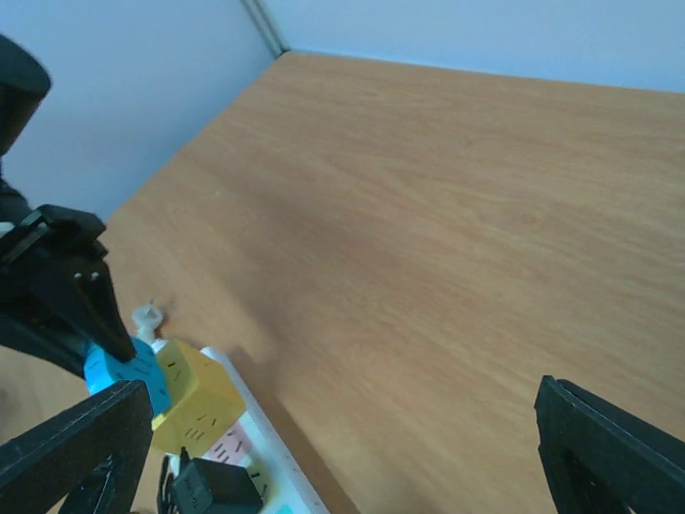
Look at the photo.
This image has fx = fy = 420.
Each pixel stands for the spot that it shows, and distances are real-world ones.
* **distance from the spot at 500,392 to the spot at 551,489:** 22.2 centimetres
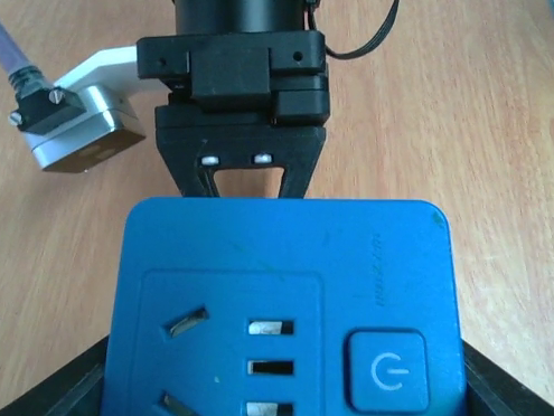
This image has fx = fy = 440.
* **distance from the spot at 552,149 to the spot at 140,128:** 24.3 centimetres
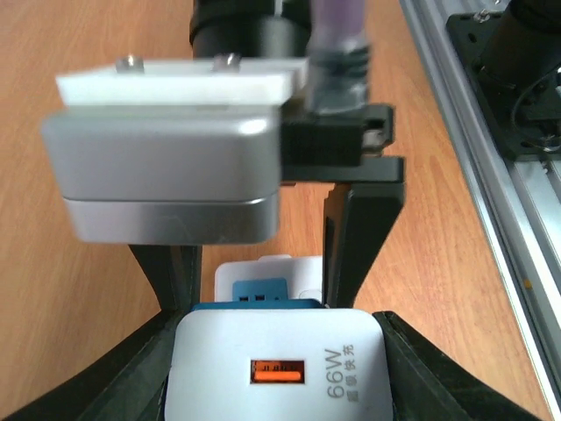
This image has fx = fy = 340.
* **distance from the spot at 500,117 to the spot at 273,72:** 31.8 centimetres
